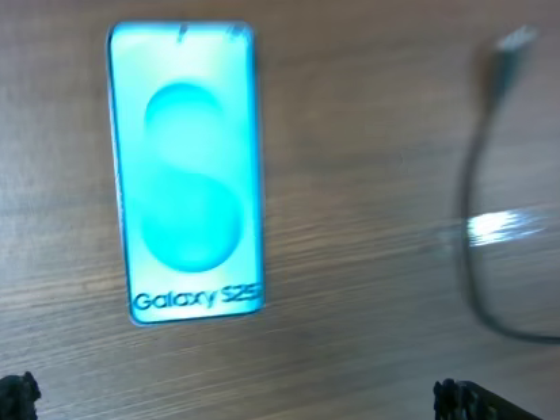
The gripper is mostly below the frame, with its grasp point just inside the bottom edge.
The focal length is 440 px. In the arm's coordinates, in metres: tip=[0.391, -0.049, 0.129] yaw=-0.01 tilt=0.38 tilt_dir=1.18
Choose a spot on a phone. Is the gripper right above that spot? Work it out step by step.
Phone: at (182, 67)
Where the gripper would land: (204, 284)
Offset right in the image ≈ -0.011 m
Offset up in the image ≈ 0.108 m
Image right, in the arm's axes = (cos(yaw), sin(yaw)) = (cos(-0.01), sin(-0.01)) = (1.000, -0.010)
Image up, in the arm's axes = (-sin(yaw), cos(yaw)) = (0.010, 1.000)
Move = offset right × image right + offset up × image up = -0.011 × (1.000, -0.010) + 0.108 × (0.010, 1.000) = (-0.010, 0.108) m
Target = tip + move = (0.391, -0.049) + (-0.010, 0.108) = (0.381, 0.059) m
Length of the move = √((-0.010)² + 0.108²) = 0.108 m
Lined up (within 0.02 m)? 0.108 ≥ 0.02, so no
